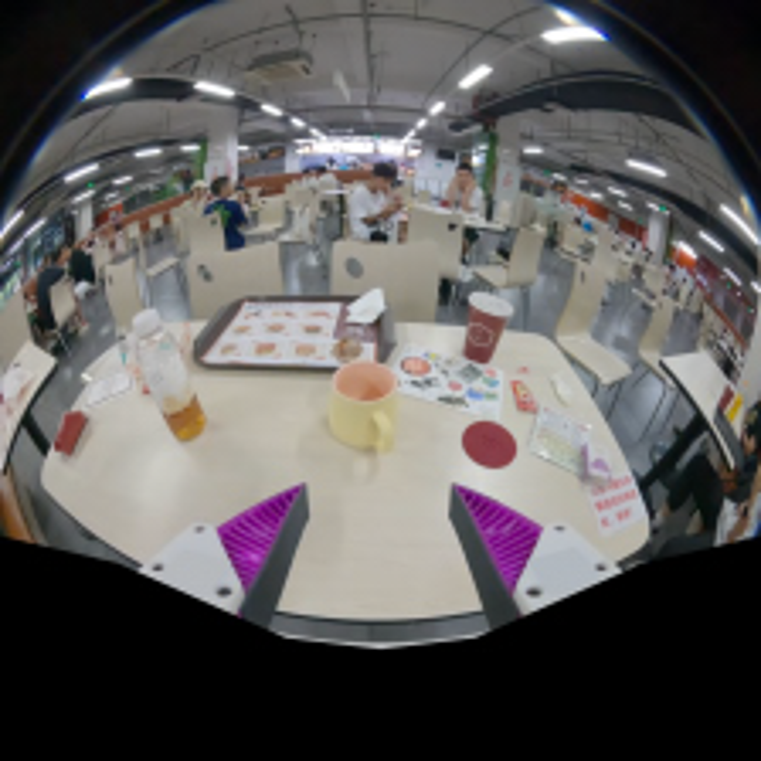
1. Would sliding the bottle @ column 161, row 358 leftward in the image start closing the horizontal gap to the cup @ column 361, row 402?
No.
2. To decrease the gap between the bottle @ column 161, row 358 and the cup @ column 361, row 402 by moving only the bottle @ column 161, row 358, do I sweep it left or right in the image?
Right.
